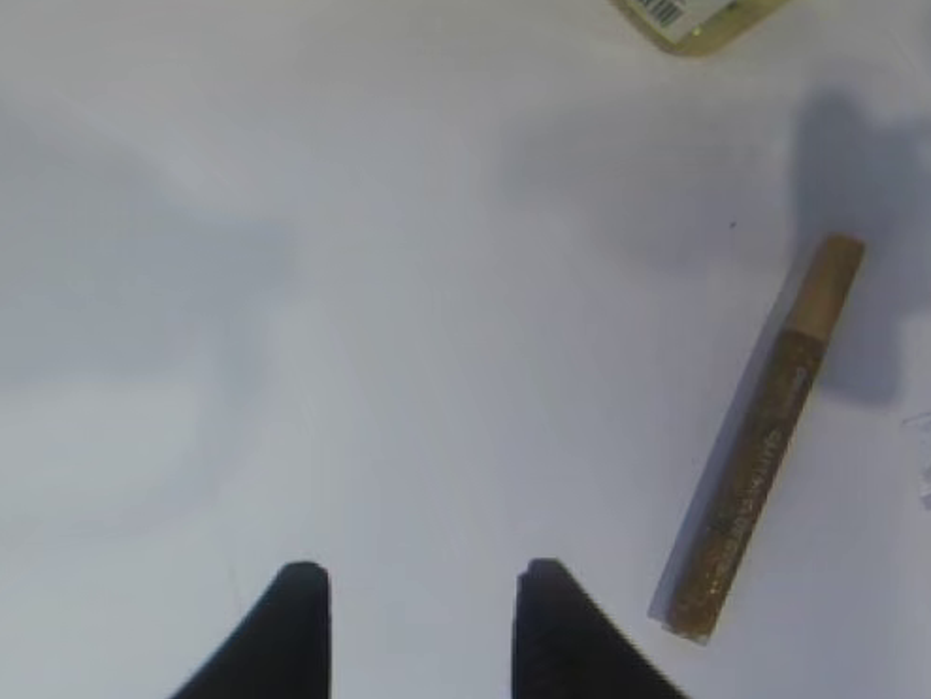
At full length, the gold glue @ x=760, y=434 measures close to 0.13 m.
